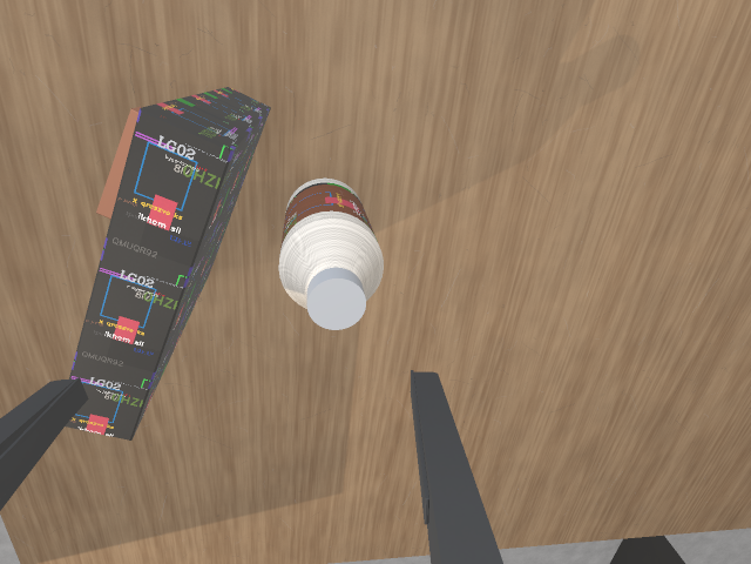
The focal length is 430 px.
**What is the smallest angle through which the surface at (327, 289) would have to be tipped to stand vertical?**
90°

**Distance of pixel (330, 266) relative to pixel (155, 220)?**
9.2cm

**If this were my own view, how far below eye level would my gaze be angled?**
62°

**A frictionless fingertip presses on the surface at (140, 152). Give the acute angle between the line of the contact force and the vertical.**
0°

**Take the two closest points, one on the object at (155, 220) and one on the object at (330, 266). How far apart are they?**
3.6cm

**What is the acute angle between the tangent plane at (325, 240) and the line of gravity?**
32°

